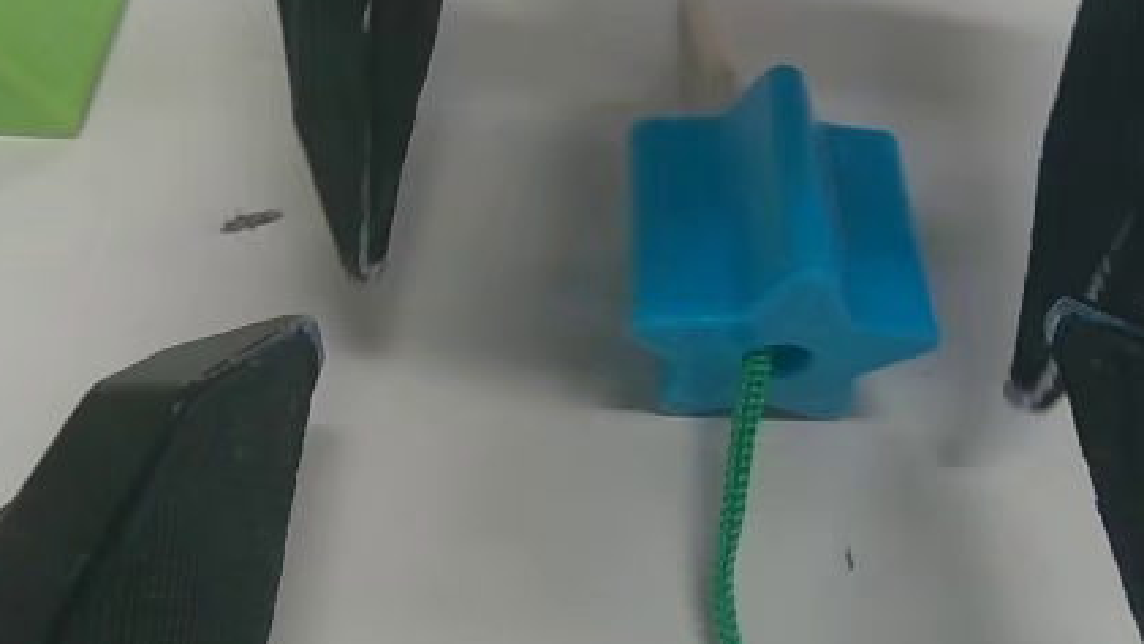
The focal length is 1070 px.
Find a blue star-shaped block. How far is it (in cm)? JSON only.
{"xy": [773, 237], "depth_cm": 10.5}
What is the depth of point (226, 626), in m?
0.074
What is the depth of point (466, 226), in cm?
13.3
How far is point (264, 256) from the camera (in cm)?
13.0
